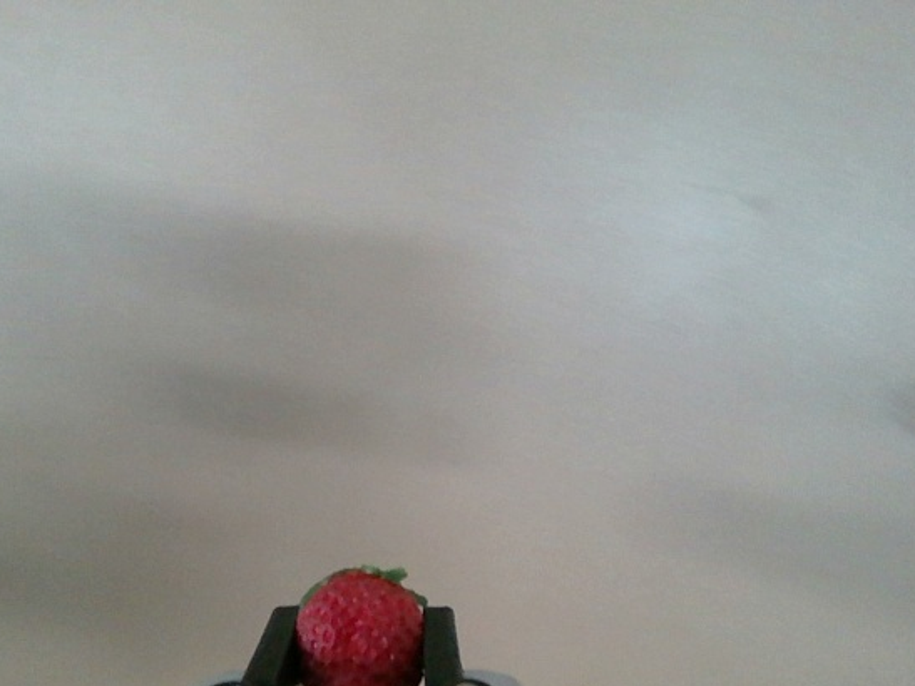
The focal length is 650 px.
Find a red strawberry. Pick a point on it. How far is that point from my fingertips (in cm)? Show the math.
Where the fingertips would meet: pixel (363, 639), depth ≈ 16.4 cm
Red strawberry: pixel (358, 619), depth ≈ 13.4 cm
Forward = object depth - fingertip depth = 13.4 - 16.4 = -3.0 cm
Right of the fingertips ≈ 0.1 cm
Down from the fingertips ≈ -1.5 cm
Straight-line distance = sqrt(forward^2 + right^2 + down^2) = sqrt((-3.0)^2 + 0.1^2 + (-1.5)^2) = 3.4 cm
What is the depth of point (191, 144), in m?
0.342
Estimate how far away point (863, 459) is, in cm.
34.9
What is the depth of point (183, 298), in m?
0.364
